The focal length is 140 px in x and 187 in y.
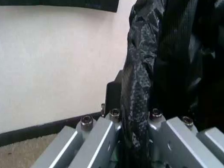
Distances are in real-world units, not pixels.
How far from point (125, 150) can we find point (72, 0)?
0.335 metres

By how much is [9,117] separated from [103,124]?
53.4 cm

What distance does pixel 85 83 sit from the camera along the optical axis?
52.9cm

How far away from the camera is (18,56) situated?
0.390 m

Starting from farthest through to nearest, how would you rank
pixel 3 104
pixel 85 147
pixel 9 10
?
pixel 3 104 > pixel 9 10 > pixel 85 147

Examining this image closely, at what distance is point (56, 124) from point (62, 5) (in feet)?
1.222

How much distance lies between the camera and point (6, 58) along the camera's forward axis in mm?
381

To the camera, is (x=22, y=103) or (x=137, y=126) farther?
(x=22, y=103)

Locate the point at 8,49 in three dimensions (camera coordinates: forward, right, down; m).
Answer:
(0.372, -0.274, -0.070)

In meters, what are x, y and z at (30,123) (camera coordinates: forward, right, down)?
(0.534, -0.306, 0.112)

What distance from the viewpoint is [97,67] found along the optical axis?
0.511 meters

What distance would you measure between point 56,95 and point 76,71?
10.2cm

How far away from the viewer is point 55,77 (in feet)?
1.533

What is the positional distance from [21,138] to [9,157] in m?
0.057

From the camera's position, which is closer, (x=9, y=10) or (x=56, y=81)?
(x=9, y=10)

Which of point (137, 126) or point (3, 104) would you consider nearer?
point (137, 126)

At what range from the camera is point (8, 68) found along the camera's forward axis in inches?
15.69

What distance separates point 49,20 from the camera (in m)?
0.370

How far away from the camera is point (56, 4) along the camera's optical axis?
1.117 feet

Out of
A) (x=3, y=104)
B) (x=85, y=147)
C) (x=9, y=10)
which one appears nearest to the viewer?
(x=85, y=147)

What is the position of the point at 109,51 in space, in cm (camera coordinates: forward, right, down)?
(49.4, -0.7, -8.4)

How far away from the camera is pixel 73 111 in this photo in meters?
0.583

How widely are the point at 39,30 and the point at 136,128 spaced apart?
37.8 cm
